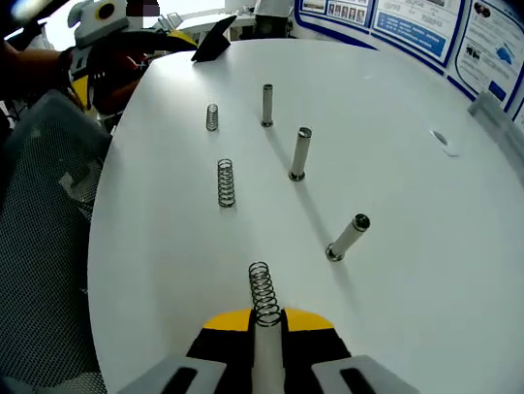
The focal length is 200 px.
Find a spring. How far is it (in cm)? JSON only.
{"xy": [267, 310], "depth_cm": 14.2}
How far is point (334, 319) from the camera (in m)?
0.14
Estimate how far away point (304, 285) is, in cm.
15.3
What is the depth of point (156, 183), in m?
0.20
